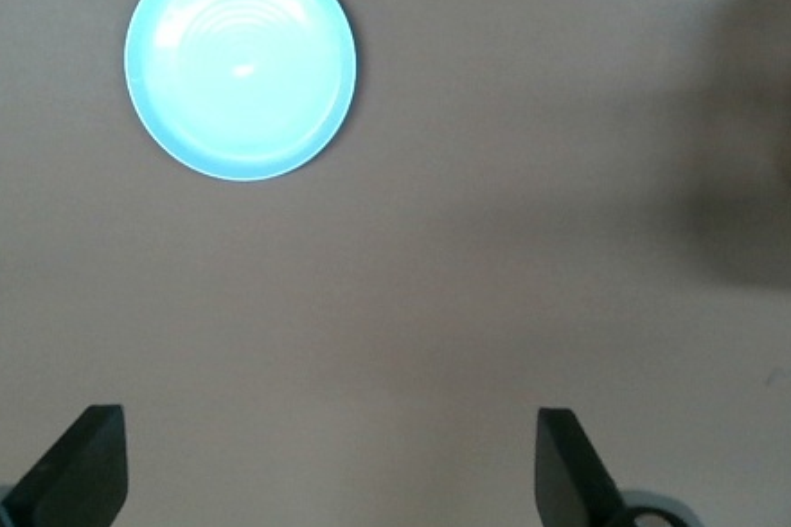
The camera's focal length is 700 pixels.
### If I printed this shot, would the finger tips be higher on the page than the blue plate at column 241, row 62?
No.

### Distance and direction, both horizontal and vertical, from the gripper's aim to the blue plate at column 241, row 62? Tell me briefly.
99mm to the left and 126mm up, roughly.

